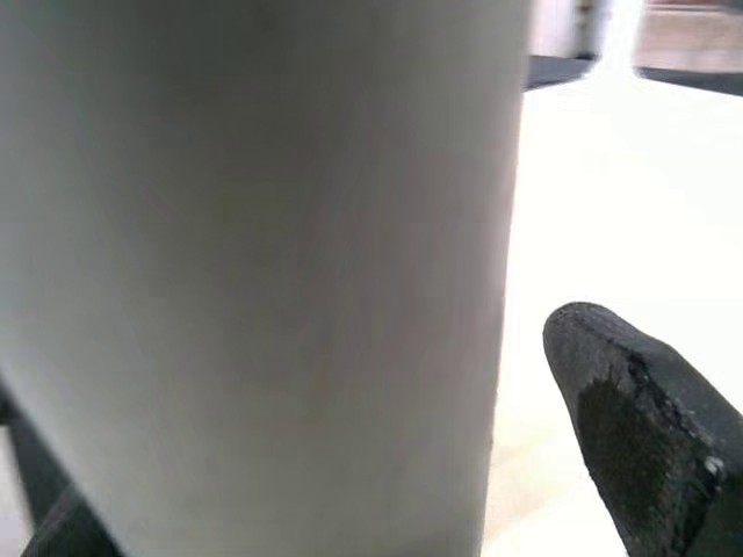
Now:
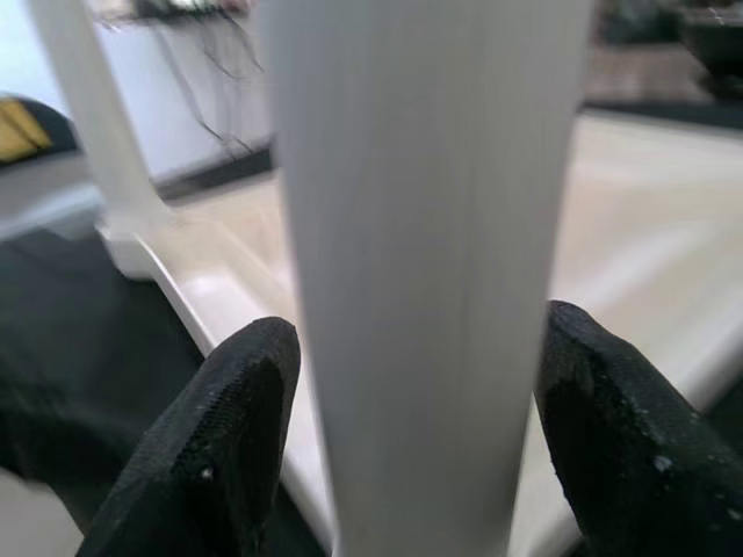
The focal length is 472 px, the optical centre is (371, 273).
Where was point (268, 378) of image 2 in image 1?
on the gripper
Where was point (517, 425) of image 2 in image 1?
on the gripper
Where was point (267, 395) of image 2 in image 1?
on the gripper
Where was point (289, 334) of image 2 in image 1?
on the gripper
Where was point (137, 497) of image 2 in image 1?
on the gripper
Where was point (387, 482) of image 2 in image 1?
out of view
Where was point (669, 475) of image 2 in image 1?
on the gripper
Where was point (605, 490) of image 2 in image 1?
on the gripper
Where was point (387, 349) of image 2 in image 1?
out of view
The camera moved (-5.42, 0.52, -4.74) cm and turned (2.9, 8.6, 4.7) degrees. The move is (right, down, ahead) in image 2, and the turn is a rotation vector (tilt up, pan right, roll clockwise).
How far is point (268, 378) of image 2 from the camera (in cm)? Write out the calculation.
Match in image 1: it moves with the camera, so can't triangulate
Depth: about 7.8 cm
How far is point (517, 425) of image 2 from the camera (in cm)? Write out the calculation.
Match in image 1: it moves with the camera, so can't triangulate
Depth: about 7.3 cm
